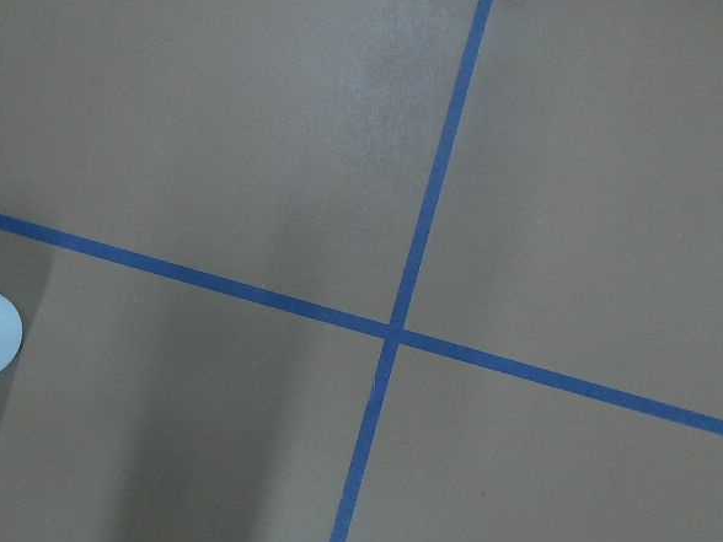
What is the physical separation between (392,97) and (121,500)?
1.077ft

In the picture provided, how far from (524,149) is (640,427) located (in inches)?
8.32

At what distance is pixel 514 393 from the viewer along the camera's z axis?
1.282 ft

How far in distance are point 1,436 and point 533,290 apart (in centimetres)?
36.5

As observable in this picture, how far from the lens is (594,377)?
397 mm

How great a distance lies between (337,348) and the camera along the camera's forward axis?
384 millimetres

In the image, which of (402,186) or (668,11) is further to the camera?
(668,11)

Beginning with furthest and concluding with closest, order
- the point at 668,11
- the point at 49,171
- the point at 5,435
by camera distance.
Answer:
the point at 668,11 → the point at 49,171 → the point at 5,435

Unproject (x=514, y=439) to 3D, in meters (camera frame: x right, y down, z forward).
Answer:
(0.104, 0.114, 0.386)

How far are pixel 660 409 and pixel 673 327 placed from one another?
2.32 inches

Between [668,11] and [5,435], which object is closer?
[5,435]

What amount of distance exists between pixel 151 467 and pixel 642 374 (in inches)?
13.32

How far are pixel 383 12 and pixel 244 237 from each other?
19.7 centimetres

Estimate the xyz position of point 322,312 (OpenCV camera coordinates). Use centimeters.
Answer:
(-2.6, 2.8, 38.5)

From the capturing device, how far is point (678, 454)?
0.395m

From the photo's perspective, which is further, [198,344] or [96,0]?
[96,0]

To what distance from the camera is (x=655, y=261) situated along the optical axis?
0.413 m

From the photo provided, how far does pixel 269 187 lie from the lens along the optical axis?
39.4 cm

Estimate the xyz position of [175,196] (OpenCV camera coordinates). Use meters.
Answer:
(-0.128, -0.052, 0.387)

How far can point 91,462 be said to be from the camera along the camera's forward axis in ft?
1.178

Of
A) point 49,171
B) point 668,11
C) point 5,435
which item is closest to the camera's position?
point 5,435

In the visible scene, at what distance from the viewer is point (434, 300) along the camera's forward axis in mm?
394

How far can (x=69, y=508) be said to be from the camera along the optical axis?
35.4cm
